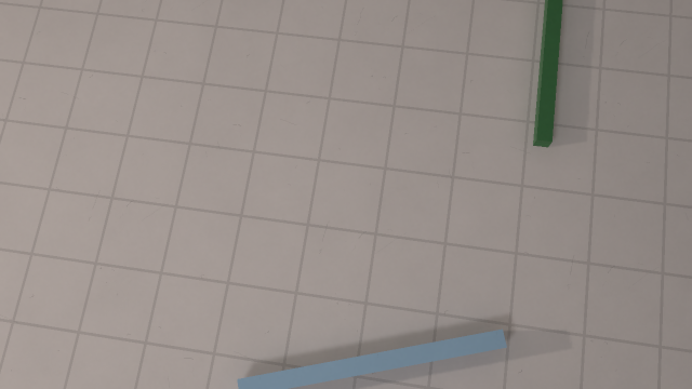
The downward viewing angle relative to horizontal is 75 degrees.
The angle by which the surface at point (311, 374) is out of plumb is 90 degrees.
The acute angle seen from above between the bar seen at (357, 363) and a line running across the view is 10 degrees.
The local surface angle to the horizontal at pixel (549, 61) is 0 degrees.
